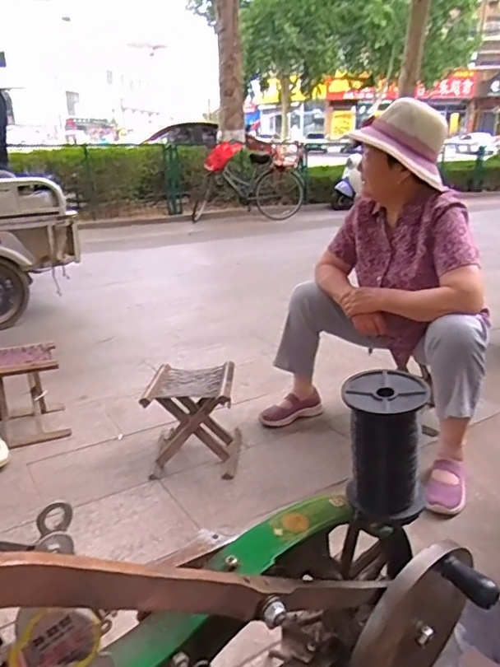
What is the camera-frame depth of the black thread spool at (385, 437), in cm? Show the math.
Opposite edges: (384, 369), (384, 522)
Physical size across the line of sight ~ 11.1 cm
Size in pixels = 522 - 369 = 153 px
Focal length ~ 520 px
Depth = focal length * physical size / size in pixels = 520 * 11.1 / 153 = 37.7 cm
